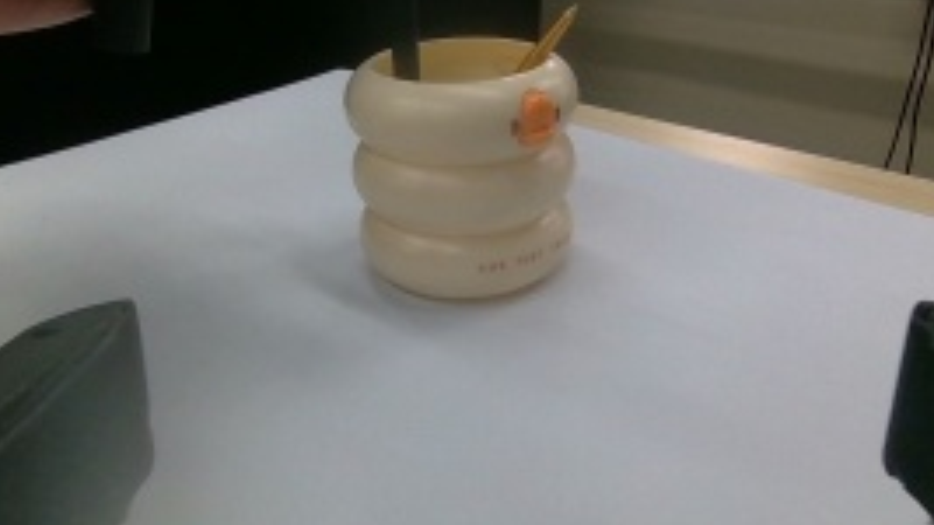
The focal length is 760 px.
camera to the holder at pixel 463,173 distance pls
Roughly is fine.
I'd say 12 inches.
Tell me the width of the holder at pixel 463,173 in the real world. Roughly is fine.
Looks like 4 inches.
